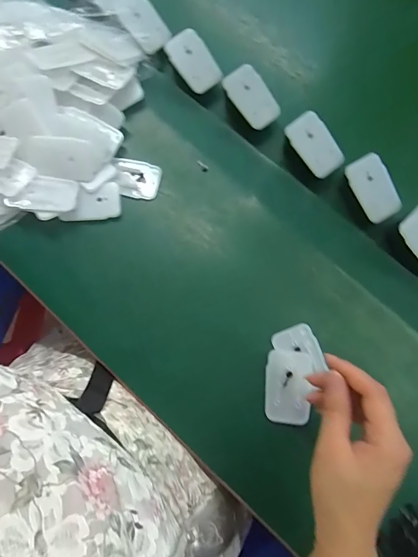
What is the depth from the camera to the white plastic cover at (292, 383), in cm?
35.9
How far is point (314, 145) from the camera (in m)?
0.401
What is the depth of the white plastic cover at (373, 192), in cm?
38.6
